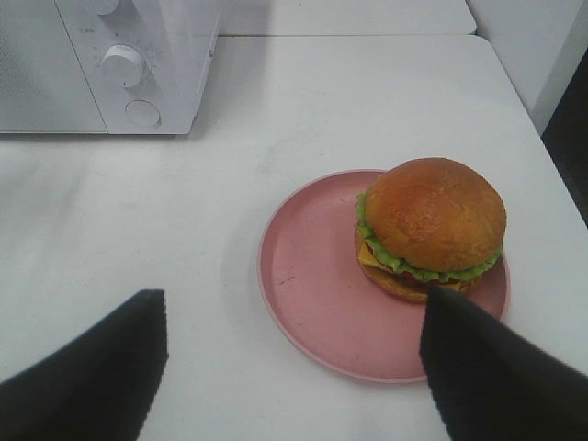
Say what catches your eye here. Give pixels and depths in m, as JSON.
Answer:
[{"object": "round pink plate", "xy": [312, 286], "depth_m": 0.400}, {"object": "burger", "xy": [433, 224], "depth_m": 0.326}]

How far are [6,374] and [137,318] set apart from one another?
0.340 meters

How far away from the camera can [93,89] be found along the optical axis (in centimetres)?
47.6

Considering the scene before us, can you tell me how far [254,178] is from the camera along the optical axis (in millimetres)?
494

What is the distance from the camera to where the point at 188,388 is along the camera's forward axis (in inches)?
13.80

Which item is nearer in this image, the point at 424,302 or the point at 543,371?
the point at 543,371

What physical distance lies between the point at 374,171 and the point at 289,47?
0.298 m

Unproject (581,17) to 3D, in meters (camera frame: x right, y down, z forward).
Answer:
(0.294, -0.190, 0.473)

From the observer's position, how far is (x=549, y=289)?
0.402m

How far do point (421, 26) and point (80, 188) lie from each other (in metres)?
0.532

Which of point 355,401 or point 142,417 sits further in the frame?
point 355,401

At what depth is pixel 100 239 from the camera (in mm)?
444

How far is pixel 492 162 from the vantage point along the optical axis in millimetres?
506

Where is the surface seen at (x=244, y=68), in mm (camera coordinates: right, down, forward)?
(-68, -185, 632)

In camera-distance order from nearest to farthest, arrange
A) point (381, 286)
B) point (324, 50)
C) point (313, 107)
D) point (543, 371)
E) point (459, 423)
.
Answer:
point (543, 371) < point (459, 423) < point (381, 286) < point (313, 107) < point (324, 50)

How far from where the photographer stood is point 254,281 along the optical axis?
1.343 ft

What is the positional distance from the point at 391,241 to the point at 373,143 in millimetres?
210

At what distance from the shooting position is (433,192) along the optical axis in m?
0.332
